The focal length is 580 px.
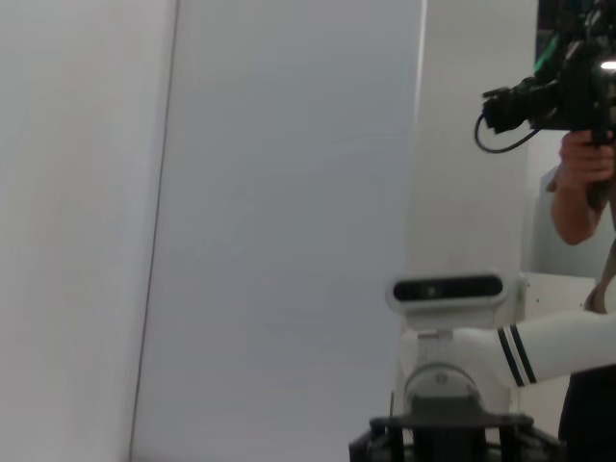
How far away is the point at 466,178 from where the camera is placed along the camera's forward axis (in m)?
1.502

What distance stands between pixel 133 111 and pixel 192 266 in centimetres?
24.6

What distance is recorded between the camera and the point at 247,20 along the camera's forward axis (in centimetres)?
92.2

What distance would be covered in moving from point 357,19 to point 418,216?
2.248ft

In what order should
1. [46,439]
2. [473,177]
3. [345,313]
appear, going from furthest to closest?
1. [473,177]
2. [345,313]
3. [46,439]

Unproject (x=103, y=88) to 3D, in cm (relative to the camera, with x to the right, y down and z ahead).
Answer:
(-25.4, -18.7, 75.9)

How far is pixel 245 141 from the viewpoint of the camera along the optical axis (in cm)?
90.8

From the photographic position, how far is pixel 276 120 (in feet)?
2.954

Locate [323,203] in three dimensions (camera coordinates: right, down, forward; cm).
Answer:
(3.3, -4.5, 87.6)

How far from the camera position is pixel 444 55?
157.5 centimetres

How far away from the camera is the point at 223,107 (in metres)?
0.919

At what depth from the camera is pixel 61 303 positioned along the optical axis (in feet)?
2.320

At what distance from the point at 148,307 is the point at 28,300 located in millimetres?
282

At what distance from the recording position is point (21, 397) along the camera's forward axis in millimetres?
651

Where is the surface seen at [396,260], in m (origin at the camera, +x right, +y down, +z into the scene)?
(0.137, 0.039, 0.849)

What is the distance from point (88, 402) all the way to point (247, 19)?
0.609 metres

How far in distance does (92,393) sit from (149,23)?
53.2cm

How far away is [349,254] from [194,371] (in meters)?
0.298

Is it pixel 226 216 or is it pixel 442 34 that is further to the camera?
pixel 442 34

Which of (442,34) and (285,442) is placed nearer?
(285,442)

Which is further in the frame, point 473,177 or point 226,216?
point 473,177

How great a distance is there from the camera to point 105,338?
81.3cm

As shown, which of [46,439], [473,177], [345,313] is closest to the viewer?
[46,439]
